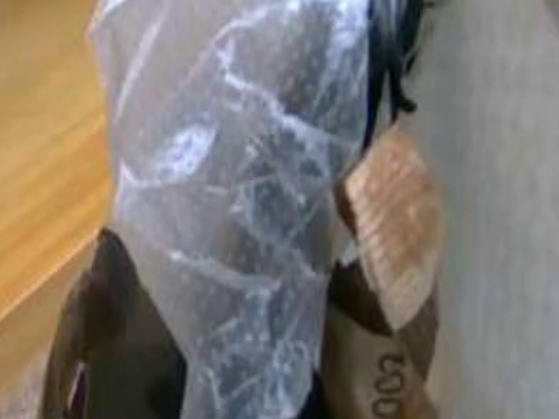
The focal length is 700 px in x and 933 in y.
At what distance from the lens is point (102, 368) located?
119 millimetres

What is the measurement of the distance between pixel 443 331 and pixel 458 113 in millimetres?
28

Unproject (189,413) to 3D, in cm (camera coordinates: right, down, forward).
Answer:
(-1.4, 2.5, 11.1)

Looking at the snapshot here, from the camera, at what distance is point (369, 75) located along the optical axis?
128 millimetres

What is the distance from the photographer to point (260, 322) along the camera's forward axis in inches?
4.48

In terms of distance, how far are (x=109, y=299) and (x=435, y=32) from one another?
67 mm

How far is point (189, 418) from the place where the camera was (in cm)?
11.1

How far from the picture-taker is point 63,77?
1.651 feet

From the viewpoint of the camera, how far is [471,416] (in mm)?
127

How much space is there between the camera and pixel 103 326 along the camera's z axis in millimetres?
123

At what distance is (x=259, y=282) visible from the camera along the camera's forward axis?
0.12 metres

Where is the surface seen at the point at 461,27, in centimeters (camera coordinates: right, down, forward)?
(2.9, -2.2, 12.9)

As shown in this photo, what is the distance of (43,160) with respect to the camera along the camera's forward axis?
451mm

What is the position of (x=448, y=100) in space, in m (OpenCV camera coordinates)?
(0.028, -0.013, 0.131)
